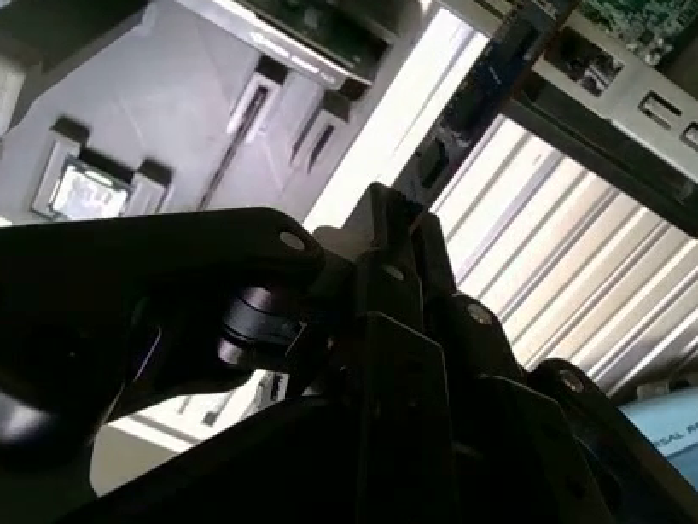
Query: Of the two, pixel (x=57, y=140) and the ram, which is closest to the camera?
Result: The ram.
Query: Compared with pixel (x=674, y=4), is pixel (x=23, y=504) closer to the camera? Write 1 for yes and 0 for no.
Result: 1
